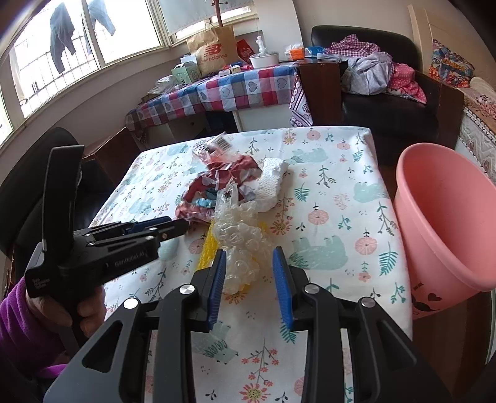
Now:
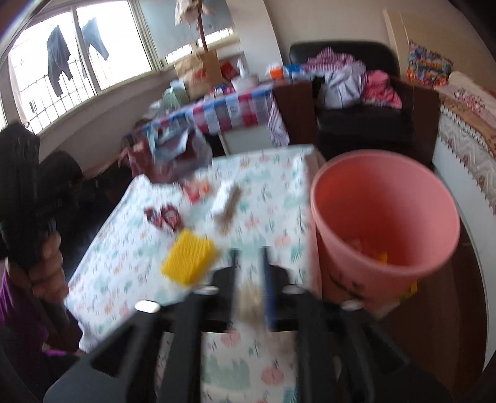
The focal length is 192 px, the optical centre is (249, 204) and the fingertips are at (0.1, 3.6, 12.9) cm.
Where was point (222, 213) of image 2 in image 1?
[273, 199]
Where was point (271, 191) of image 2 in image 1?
[333, 175]
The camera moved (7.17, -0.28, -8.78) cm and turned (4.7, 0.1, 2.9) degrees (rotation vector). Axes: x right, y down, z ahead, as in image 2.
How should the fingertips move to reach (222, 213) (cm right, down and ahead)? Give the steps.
Same point in image 1: (273, 199)
Lens distortion: small
Corrected for the turn = (273, 199) rotated by (-4.7, -0.1, -2.9) degrees = (273, 214)
Parallax in x = 273 - 222 = 51 px
Pixels from centre = 273 - 249 = 24 px
Depth = (focal length * move right - pixels from centre * move ahead) / parallax = (192 * 7.17 - 24 * (-8.78)) / 51 = (1376.64 - (-210.72)) / 51 = 1587.36 / 51 = 31.1 cm
Right of the camera = (x - centre x) * depth / focal length = (222 - 249) * 31.1 / 192 = -4.4 cm
Down from the camera = (y - centre y) * depth / focal length = (213 - 204) * 31.1 / 192 = 1.5 cm
From the fingertips = (right, down, depth) - fingertips = (-4.4, 1.5, 31.1) - (0.1, 3.6, 12.9) = (-4.5, -2.1, 18.2) cm
Between the fingers? no
